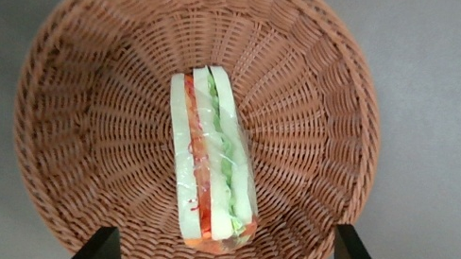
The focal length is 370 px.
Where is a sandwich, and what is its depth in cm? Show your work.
Location: (212, 159)
Opposite edges: (175, 163), (248, 156)
Apparent span = √((248 - 175)² + (163 - 156)²) = 73 px
True span ≈ 5.0 cm
Distance from the camera = focal length × true span / apparent span = 370 × 5.0 / 73 = 25.3 cm
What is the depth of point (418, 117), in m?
0.346
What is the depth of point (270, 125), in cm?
32.9
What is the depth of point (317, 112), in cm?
33.2
